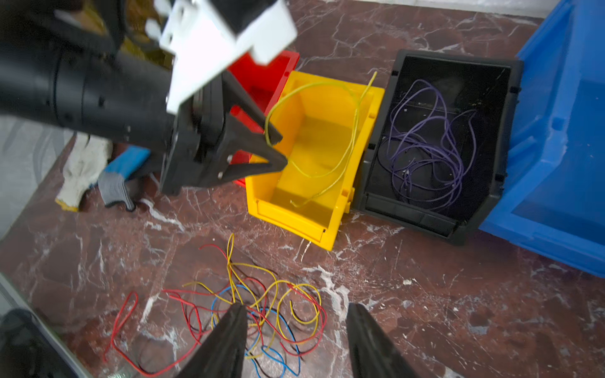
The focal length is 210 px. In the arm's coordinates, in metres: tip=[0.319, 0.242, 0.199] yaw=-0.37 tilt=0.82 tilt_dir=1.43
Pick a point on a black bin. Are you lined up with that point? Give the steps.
Black bin: at (510, 98)
Going straight down, the gripper lands at: (332, 283)
Gap right in the picture ≈ 0.189 m
Gap up in the picture ≈ 0.166 m
Picture right, in the arm's axes = (cos(yaw), sin(yaw)) = (cos(-0.37), sin(-0.37)) = (0.932, -0.362)
Picture up, in the arm's axes = (-sin(yaw), cos(yaw)) = (0.362, 0.932)
Move = gap right × picture right + gap up × picture up = 0.189 × (0.932, -0.362) + 0.166 × (0.362, 0.932) = (0.236, 0.086) m
Target = tip + move = (0.319, 0.242) + (0.236, 0.086) = (0.555, 0.328) m
Distance to move = √(0.236² + 0.086²) = 0.251 m
Lined up (within 0.02 m)? 0.251 ≥ 0.02, so no
